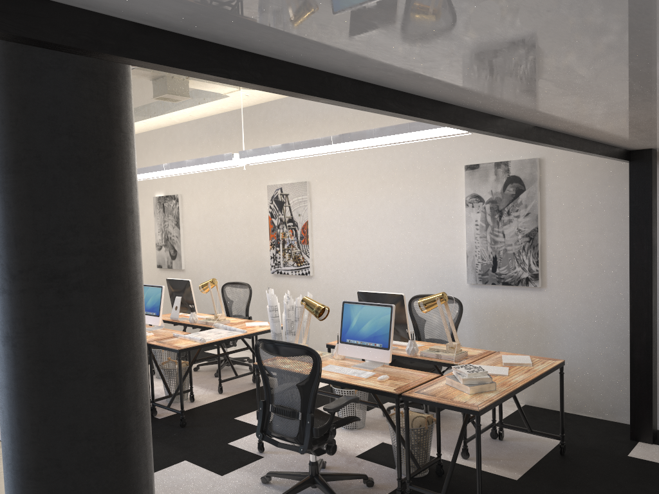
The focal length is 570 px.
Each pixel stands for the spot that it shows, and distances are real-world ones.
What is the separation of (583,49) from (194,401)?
525 centimetres

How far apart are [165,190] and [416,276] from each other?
194 inches

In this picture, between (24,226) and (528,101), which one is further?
(528,101)

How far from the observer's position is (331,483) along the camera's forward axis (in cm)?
397

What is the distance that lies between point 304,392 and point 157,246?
21.5ft

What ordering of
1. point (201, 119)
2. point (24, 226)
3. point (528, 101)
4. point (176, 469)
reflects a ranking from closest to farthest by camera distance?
point (24, 226)
point (528, 101)
point (176, 469)
point (201, 119)

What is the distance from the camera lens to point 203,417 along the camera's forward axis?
5437 mm

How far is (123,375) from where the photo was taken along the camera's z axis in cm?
207

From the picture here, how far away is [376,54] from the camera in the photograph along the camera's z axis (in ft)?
5.23

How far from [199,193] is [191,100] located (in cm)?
270

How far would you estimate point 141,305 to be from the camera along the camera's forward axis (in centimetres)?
219

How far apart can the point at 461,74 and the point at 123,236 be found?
1.30 m

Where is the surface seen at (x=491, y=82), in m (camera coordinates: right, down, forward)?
(0.56, -0.60, 1.97)

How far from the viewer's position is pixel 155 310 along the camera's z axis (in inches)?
237

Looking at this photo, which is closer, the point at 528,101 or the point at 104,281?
the point at 104,281

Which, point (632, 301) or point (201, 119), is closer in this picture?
point (632, 301)

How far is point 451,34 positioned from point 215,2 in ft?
1.99

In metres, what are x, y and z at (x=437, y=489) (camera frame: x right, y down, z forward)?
(0.73, 1.57, 3.82)

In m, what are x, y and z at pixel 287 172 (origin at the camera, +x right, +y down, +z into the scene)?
(-0.55, -1.08, 7.38)

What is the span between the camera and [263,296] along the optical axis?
309 inches

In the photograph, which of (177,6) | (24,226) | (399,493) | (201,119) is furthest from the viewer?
(201,119)

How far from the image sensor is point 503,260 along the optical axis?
215 inches

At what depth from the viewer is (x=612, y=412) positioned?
16.3ft
